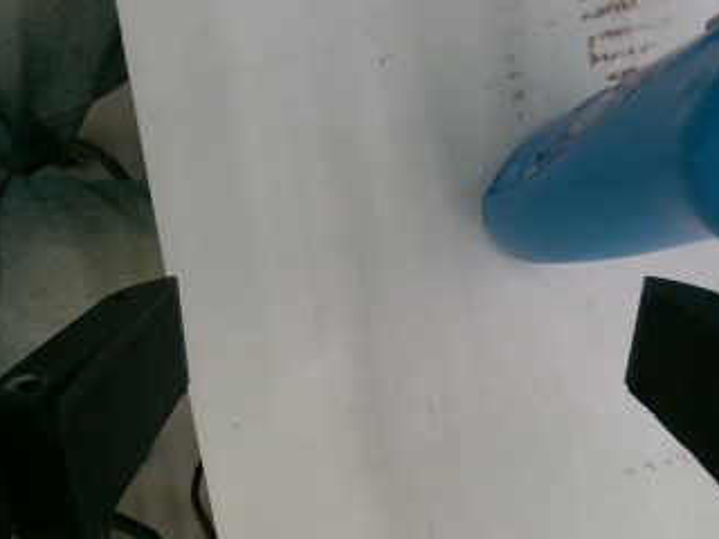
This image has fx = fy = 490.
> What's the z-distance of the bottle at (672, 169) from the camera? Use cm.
10.8 centimeters
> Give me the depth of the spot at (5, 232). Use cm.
32.8 centimeters
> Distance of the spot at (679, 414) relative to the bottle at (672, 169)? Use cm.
5.5 centimeters
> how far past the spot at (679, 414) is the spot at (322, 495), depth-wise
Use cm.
15.4 centimeters
